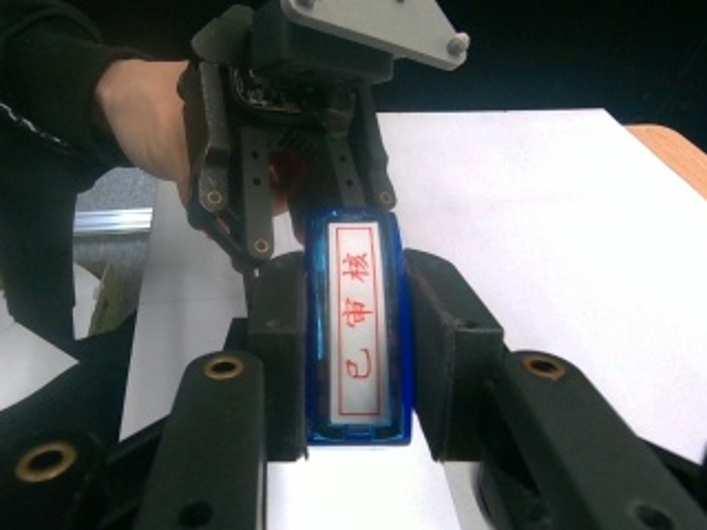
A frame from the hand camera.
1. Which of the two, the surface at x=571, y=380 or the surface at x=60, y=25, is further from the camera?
the surface at x=60, y=25
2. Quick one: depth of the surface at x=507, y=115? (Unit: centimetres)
54.8 centimetres
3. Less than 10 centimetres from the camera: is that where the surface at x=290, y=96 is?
no
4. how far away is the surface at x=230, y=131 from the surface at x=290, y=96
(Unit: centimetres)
2.6 centimetres
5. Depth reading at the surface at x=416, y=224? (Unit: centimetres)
40.2 centimetres
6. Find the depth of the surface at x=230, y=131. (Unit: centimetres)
16.6 centimetres
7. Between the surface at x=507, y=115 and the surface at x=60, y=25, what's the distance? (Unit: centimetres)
45.0 centimetres
